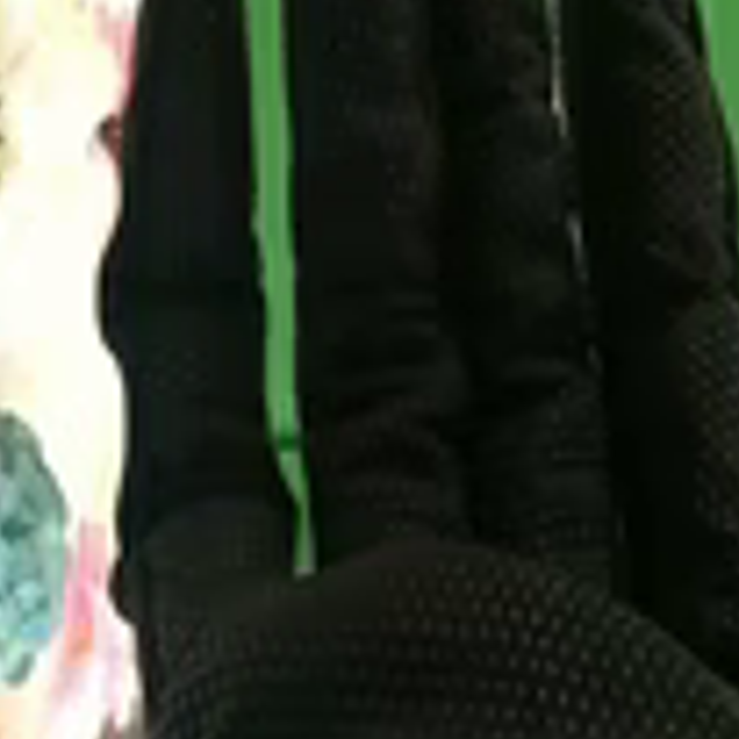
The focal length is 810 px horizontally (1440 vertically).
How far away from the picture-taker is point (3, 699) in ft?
0.982

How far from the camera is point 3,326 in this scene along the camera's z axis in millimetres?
278

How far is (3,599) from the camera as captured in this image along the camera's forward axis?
23.8cm

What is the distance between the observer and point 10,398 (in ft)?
0.936
